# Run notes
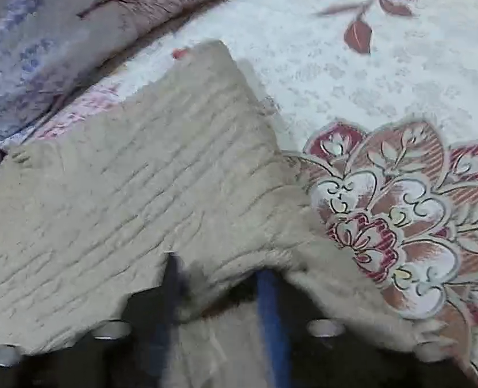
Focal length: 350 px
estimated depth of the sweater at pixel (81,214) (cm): 18.2
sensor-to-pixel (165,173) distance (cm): 16.4
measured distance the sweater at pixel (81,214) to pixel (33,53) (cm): 16.0
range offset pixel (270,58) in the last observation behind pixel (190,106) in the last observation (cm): 3.1
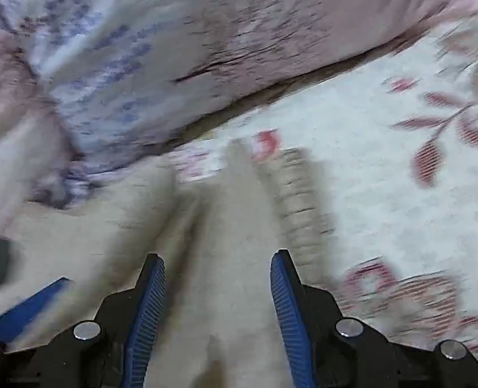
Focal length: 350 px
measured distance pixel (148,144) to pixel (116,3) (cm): 14.0
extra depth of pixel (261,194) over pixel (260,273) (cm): 3.4
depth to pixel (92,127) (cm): 31.7
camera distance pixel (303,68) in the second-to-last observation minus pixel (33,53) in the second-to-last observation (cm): -4.7
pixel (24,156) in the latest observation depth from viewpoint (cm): 32.1
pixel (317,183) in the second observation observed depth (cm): 22.8
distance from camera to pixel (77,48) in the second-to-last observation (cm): 25.3
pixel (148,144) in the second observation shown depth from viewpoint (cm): 33.5
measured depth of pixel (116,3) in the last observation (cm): 24.0
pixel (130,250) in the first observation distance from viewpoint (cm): 15.2
